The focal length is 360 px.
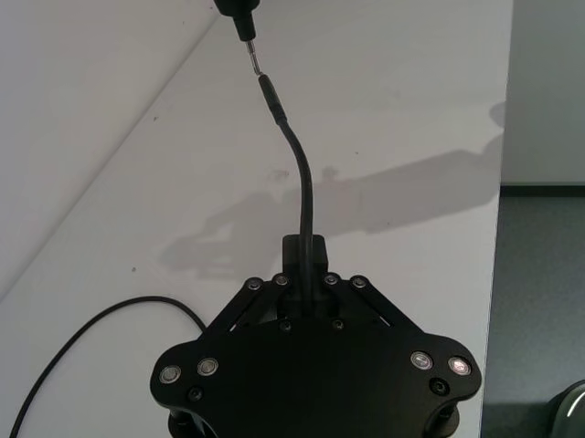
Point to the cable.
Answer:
[303, 187]

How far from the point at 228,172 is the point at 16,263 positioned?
0.293 m

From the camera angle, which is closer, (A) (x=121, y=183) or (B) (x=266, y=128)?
(B) (x=266, y=128)

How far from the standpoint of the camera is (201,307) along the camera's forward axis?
0.321 m

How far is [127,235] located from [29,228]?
15.1 centimetres

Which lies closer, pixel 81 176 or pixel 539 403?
pixel 81 176

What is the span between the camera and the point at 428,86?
388mm

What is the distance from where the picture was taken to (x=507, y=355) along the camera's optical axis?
91.7cm

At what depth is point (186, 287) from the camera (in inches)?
13.37

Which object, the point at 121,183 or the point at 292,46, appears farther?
the point at 292,46

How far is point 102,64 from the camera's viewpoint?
51.9 centimetres

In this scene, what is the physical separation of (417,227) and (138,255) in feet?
0.938

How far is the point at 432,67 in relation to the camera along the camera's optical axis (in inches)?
15.87

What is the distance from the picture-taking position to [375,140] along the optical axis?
1.202 feet

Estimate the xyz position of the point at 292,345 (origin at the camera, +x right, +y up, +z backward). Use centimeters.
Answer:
(0.0, -3.6, -10.6)

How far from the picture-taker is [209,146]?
462 mm

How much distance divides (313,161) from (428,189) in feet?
0.406

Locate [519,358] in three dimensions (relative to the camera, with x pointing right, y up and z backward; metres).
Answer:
(0.574, -0.343, -0.905)
